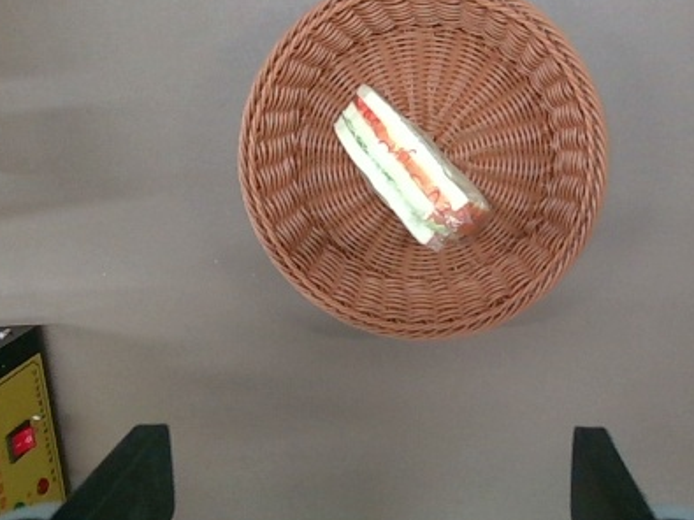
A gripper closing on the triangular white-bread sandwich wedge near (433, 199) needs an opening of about 55 millimetres.
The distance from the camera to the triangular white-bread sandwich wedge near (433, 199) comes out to 481 millimetres.
